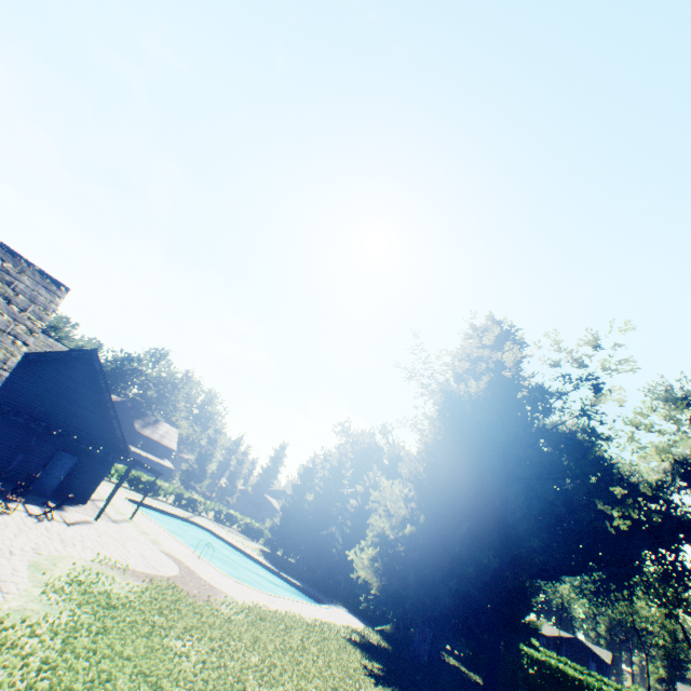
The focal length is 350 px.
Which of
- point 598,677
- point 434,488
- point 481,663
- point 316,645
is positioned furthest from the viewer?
point 598,677

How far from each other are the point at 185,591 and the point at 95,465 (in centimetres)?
1169

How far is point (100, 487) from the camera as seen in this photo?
30.1 m

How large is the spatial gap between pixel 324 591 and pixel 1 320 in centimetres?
3307

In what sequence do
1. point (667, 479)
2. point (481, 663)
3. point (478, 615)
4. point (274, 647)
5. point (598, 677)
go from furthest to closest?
point (598, 677) > point (667, 479) > point (481, 663) > point (478, 615) > point (274, 647)

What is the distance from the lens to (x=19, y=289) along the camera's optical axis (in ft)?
17.4

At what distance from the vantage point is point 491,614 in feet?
58.4

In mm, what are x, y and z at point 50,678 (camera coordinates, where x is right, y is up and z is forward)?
(-5258, -5931, 6152)

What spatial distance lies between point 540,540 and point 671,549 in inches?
440

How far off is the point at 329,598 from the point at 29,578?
23.7 metres

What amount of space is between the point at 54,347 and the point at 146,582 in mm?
18030

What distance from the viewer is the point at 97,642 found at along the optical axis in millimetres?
7789

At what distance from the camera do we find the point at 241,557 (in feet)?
104

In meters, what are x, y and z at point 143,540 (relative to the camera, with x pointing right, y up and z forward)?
(-11.00, -10.58, 18.77)

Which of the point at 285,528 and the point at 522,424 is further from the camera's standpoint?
the point at 285,528

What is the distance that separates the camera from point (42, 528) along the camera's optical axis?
13555 millimetres

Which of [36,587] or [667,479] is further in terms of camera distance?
[667,479]

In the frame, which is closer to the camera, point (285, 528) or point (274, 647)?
point (274, 647)

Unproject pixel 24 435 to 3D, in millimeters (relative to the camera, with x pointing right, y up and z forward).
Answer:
(-17315, -4860, 18625)

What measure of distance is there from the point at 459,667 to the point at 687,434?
1090 inches

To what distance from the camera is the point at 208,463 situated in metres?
73.0

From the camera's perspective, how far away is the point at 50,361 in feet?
64.0

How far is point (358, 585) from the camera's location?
3491 centimetres
